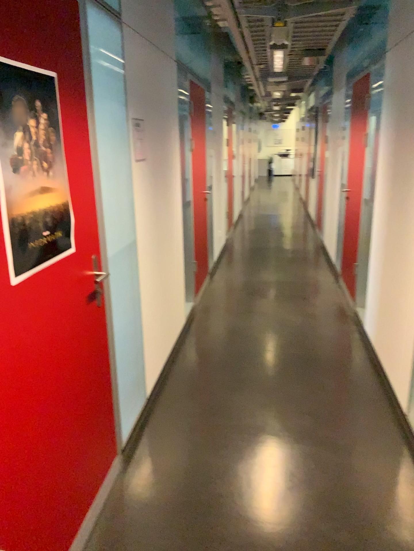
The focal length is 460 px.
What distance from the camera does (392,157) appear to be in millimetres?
2791

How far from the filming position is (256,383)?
10.2ft

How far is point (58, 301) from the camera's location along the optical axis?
163 cm

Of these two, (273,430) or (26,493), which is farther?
(273,430)

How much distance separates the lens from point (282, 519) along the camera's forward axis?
199 cm

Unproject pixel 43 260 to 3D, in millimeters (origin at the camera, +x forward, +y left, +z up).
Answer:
(1430, 508, 28)

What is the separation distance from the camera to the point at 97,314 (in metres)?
2.00

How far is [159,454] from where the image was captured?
240cm

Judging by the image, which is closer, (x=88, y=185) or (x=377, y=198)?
(x=88, y=185)

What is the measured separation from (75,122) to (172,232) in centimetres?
162

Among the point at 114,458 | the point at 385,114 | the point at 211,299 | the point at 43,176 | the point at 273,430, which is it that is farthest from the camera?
the point at 211,299

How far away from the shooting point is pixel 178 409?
2812mm

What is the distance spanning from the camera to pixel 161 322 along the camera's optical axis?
10.9 ft

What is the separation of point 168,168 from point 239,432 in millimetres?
1810

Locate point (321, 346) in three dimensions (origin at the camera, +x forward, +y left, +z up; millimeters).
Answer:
(3617, -908, -609)

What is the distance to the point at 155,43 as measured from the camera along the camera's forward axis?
296cm

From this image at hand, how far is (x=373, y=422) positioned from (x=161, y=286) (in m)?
1.63

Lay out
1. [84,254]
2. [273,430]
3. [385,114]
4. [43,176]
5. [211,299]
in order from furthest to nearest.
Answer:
[211,299], [385,114], [273,430], [84,254], [43,176]

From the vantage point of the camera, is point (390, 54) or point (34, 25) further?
point (390, 54)

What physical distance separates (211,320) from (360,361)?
1.39 m

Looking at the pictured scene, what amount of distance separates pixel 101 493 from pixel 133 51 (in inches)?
83.0

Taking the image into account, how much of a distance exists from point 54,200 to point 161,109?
184cm

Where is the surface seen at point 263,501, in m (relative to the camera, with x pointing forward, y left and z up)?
(2.08, -0.26, -1.05)
